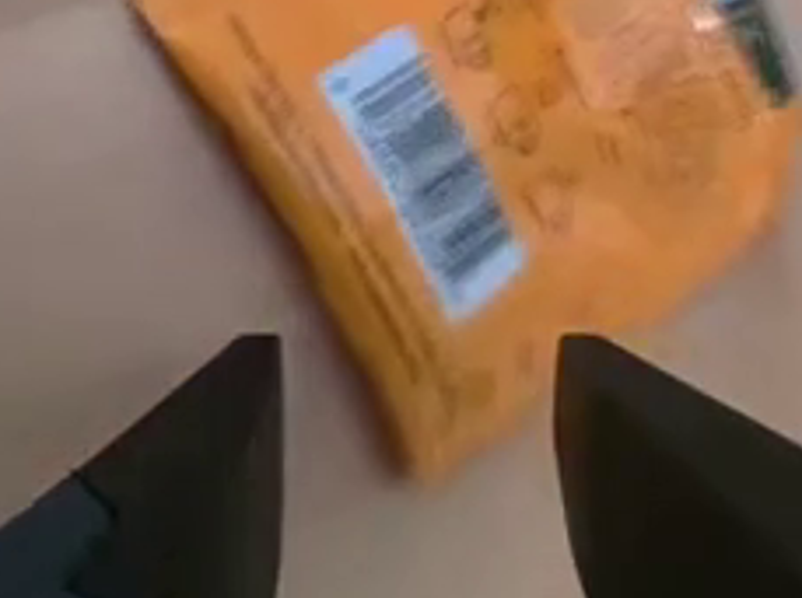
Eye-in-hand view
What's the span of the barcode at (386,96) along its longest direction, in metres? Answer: About 0.032 m.
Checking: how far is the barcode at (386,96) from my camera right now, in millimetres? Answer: I'd say 125 mm.
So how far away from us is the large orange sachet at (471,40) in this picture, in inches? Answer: Roughly 5.2 in from the viewpoint.
